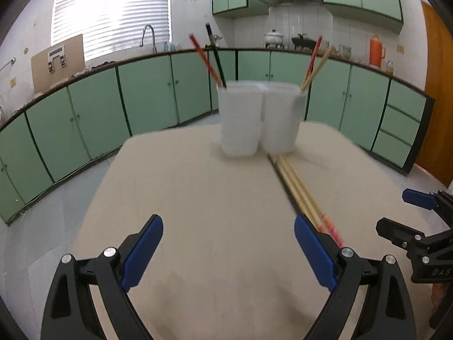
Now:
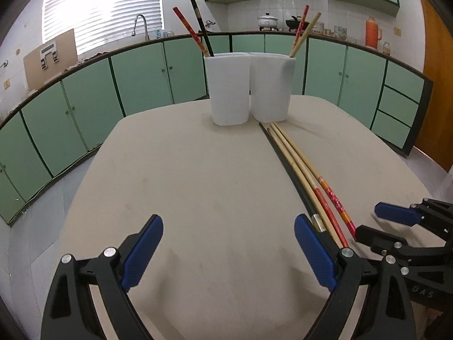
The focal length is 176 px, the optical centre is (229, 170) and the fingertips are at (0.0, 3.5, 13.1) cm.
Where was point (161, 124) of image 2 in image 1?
[171, 151]
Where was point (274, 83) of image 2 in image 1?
[284, 117]
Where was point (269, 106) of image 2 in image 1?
[277, 138]
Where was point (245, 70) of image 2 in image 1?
[257, 104]
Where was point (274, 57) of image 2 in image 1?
[285, 92]
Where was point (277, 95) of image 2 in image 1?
[286, 128]
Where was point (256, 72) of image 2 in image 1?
[266, 105]
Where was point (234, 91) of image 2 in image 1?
[245, 125]
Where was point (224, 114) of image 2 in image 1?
[234, 145]
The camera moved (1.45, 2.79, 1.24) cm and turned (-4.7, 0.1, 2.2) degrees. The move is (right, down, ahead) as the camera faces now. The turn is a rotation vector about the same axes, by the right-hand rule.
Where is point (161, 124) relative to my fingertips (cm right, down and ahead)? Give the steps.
In image 1: (171, 151)
Lens distortion: too large to triangulate
Depth ≈ 32.6 cm
Right of the camera ≈ -13.5 cm
Down from the camera ≈ -9.2 cm
Offset = (right, down, depth) − fingertips = (-13.5, -9.2, 32.6) − (0.0, 3.5, 13.1) = (-13.5, -12.7, 19.5) cm
Between the fingers? no
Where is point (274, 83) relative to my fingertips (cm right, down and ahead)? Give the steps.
In image 1: (284, 117)
Lens distortion: too large to triangulate
Depth ≈ 25.4 cm
Right of the camera ≈ 7.4 cm
Down from the camera ≈ -14.2 cm
Offset = (right, down, depth) − fingertips = (7.4, -14.2, 25.4) − (0.0, 3.5, 13.1) = (7.4, -17.7, 12.3) cm
Between the fingers? no
